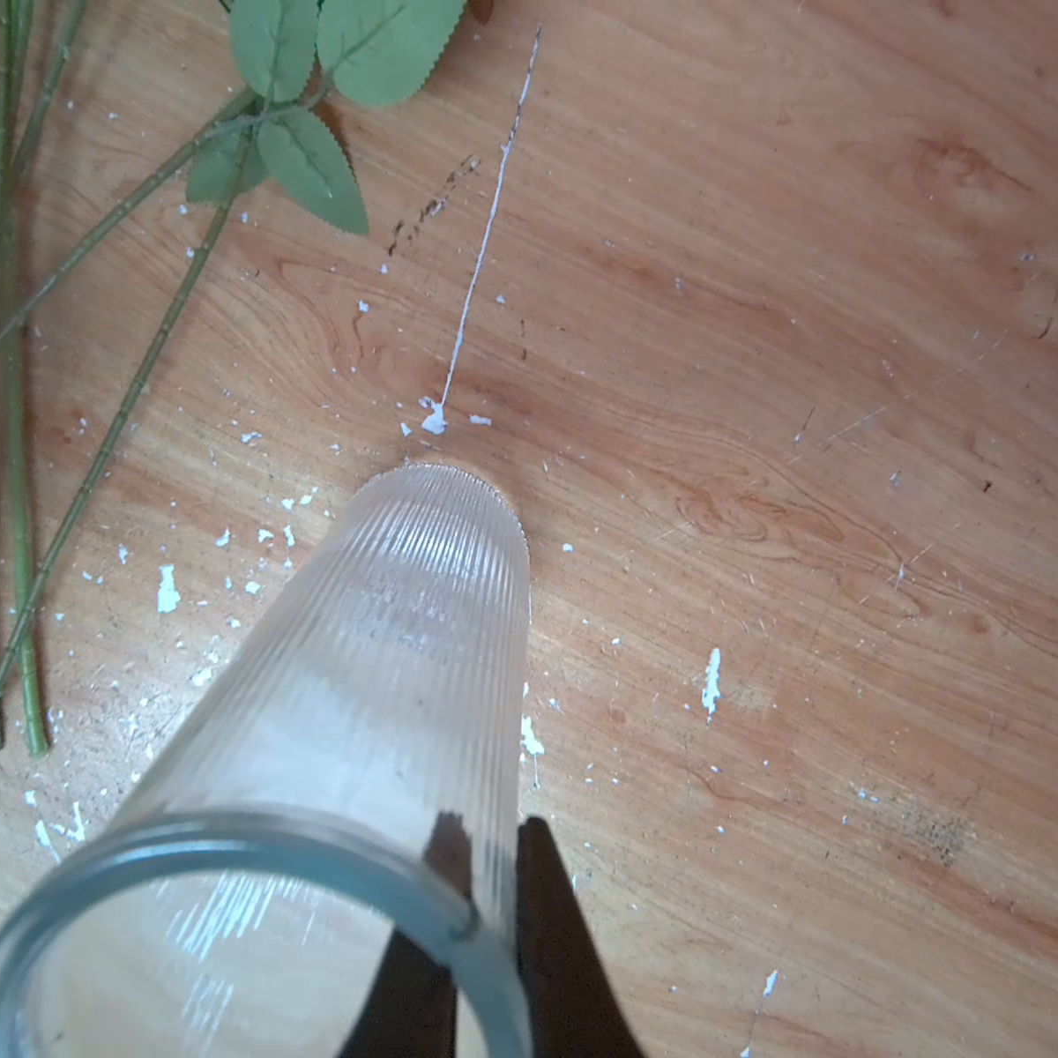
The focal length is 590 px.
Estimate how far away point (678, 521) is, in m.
0.279
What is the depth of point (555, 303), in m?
0.275
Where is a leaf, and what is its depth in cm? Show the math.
Location: (306, 160)
Opposite edges: (290, 194), (346, 158)
Apparent size = √((346 - 290)² + (194 - 158)²) = 67 px
True size ≈ 2.9 cm
Distance = focal length × true size / apparent size = 590 × 2.9 / 67 = 25.5 cm
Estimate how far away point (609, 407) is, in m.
0.277
